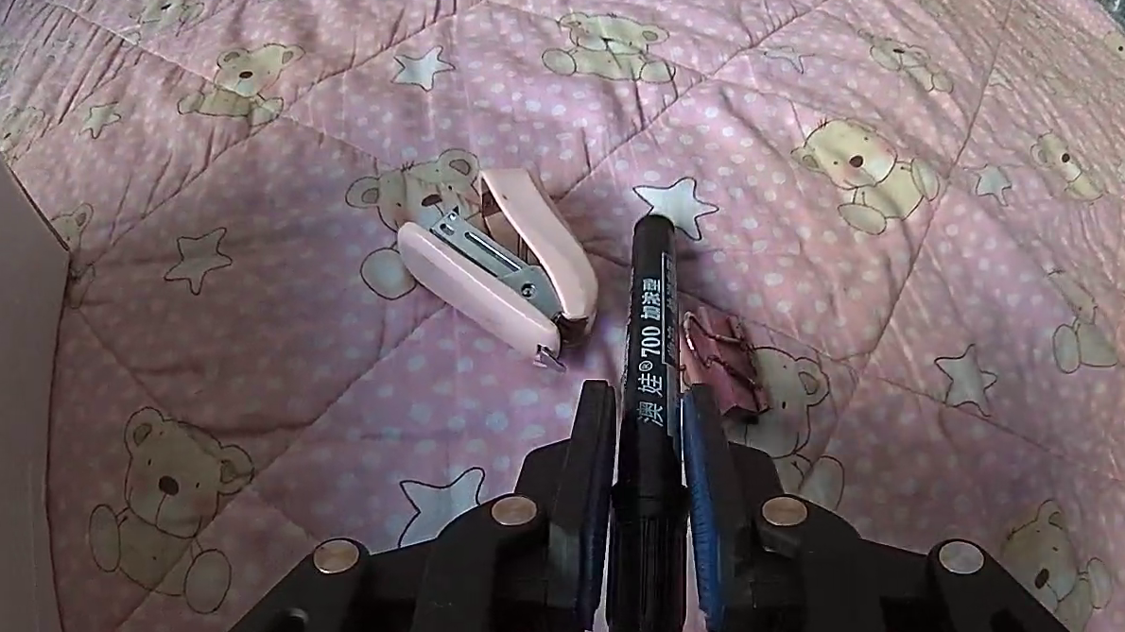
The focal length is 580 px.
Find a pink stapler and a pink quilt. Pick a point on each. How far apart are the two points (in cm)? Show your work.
Pink stapler: at (512, 266), depth ≈ 16.0 cm
Pink quilt: at (995, 270), depth ≈ 21.2 cm
Difference in the image plane ≈ 18.3 cm
Depth difference = 21.2 - 16.0 = 5.2 cm
Total distance = √(difference in the image plane² + depth difference²) = √(18.3² + 5.2²) = 19.0 cm
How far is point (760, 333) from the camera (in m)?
0.181
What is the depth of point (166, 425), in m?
0.124
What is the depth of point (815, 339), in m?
0.183
